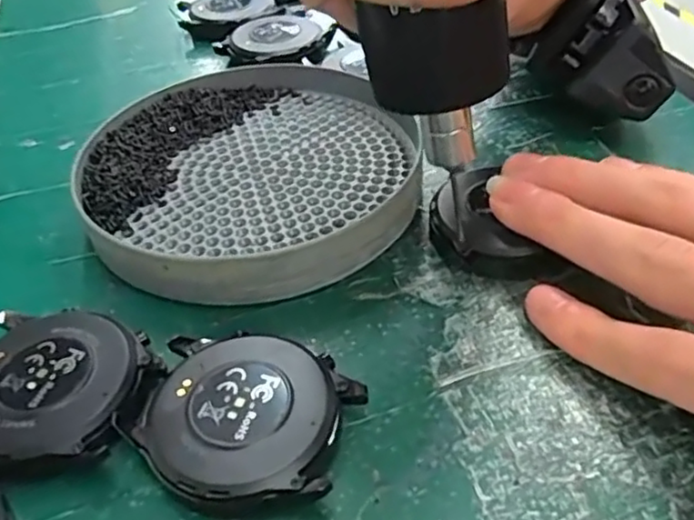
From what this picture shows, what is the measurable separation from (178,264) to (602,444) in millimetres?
117

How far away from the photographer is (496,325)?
175 mm

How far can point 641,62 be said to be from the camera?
21.0 centimetres

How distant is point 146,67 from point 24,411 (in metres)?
0.202

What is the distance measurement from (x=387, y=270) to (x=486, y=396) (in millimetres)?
51

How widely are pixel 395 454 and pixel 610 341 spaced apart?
5.7 cm

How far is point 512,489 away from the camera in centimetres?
14.0

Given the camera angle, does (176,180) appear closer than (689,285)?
No

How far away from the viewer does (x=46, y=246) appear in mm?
214

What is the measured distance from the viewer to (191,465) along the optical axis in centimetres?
13.9

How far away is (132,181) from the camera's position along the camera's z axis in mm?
215

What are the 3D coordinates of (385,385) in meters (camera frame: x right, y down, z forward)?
(0.010, 0.032, 0.163)

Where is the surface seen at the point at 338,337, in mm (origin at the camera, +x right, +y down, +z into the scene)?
(-2, 21, 176)

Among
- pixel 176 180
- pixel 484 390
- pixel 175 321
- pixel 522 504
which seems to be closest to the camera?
pixel 522 504

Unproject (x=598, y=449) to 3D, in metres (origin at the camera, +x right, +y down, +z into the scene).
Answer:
(0.057, 0.043, 0.145)

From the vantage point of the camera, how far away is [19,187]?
240 mm

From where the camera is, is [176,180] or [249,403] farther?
[176,180]

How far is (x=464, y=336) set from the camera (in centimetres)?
17.3

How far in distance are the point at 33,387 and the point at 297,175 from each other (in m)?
0.105

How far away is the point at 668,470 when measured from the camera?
140 mm

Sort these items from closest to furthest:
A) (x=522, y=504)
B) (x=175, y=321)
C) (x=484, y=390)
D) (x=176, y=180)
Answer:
1. (x=522, y=504)
2. (x=484, y=390)
3. (x=175, y=321)
4. (x=176, y=180)

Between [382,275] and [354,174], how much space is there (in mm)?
43

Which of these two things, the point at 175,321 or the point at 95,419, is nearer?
the point at 95,419
